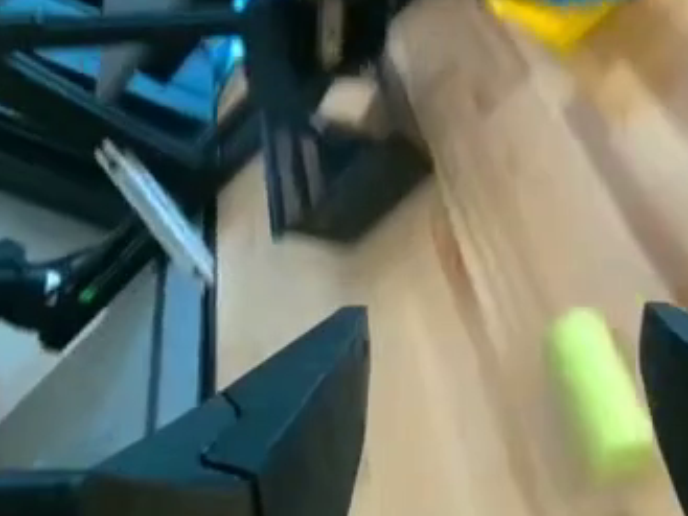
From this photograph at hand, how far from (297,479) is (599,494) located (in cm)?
22.9

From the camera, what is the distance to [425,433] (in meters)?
0.348

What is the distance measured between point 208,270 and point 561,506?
15.70 inches

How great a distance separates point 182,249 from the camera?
60.7 centimetres

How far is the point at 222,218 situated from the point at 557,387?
1.339 feet

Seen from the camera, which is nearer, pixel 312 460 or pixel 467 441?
pixel 312 460

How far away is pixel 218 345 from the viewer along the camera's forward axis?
21.48 inches

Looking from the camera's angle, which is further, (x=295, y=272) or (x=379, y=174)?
(x=295, y=272)

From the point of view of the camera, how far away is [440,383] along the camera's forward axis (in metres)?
0.354

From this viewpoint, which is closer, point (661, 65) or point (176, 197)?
point (661, 65)

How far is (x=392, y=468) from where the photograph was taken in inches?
14.00

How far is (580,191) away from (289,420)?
29.4 centimetres

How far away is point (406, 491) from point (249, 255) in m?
0.278

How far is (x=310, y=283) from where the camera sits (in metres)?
0.485

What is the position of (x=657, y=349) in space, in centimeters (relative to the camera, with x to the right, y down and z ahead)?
(4.5, 1.3, 9.2)

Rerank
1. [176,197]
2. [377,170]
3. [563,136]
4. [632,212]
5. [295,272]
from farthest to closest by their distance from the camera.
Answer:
[176,197], [295,272], [377,170], [563,136], [632,212]

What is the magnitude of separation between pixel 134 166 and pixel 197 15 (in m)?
0.147

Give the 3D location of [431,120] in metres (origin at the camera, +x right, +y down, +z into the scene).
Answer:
(0.060, -0.095, 0.457)

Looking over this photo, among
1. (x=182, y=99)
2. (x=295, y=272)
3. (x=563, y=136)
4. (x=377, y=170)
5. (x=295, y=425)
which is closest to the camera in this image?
(x=295, y=425)

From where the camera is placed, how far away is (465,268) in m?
0.374

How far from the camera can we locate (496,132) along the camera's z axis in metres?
0.401

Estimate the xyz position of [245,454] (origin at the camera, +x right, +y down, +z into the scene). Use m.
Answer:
(-0.009, 0.018, 0.065)

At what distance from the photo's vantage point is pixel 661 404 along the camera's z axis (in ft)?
0.300
